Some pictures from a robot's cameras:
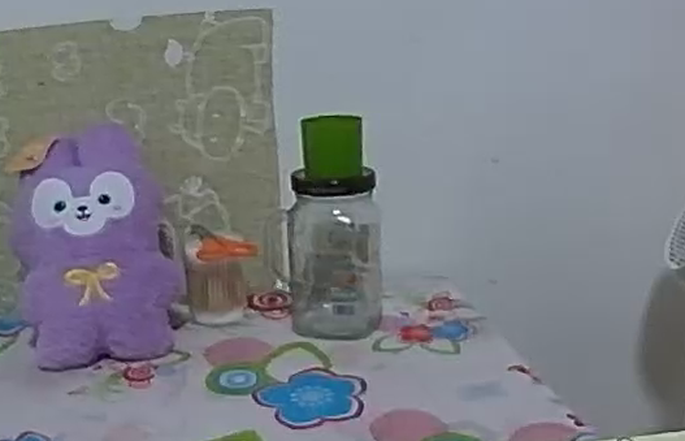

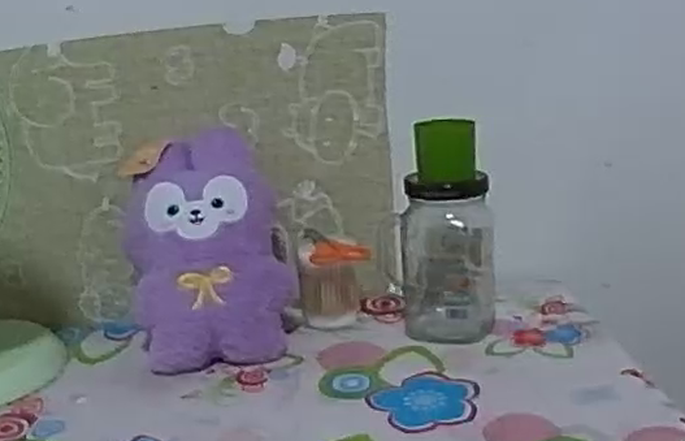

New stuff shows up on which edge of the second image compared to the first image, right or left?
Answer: left
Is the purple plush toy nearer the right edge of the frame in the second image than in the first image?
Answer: yes
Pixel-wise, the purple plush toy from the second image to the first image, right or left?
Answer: left
